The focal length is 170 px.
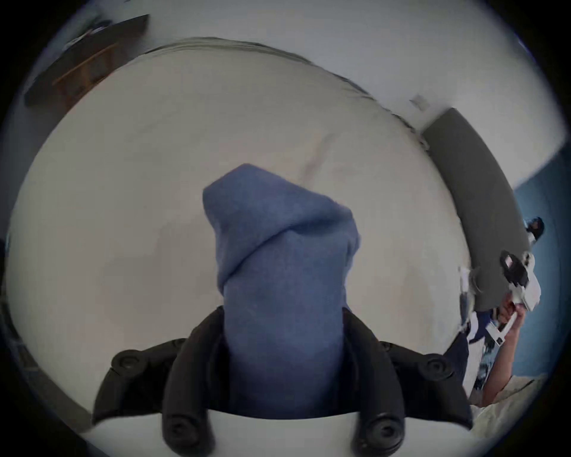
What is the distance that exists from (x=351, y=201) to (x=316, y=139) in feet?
0.501

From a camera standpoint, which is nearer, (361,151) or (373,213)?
(373,213)

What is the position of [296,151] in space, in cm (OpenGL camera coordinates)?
(2.0, 14.0, -28.3)

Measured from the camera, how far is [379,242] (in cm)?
28.3

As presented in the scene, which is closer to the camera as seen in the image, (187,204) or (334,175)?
(187,204)

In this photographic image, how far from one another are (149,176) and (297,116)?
325 millimetres

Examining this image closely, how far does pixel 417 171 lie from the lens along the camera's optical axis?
563 millimetres

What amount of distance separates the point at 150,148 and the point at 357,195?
366mm

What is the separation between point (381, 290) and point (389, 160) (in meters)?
0.419

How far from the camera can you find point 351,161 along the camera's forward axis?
342 mm

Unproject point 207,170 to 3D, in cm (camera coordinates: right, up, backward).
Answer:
(-10.7, 8.1, -20.7)

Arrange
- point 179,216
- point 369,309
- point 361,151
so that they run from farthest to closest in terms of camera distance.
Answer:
point 361,151, point 369,309, point 179,216

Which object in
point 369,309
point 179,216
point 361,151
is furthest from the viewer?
point 361,151

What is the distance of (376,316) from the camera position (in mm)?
224

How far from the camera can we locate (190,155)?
20.5 centimetres

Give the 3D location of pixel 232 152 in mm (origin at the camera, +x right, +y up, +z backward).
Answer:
(-82, 117, -232)

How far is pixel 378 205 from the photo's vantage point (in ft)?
1.057

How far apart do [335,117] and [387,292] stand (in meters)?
0.467

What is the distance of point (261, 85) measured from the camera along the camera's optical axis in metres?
0.349

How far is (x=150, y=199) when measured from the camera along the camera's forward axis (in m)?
0.164

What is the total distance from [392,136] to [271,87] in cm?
56.5

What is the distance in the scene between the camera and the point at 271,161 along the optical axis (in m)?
0.253

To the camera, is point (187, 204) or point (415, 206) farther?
point (415, 206)
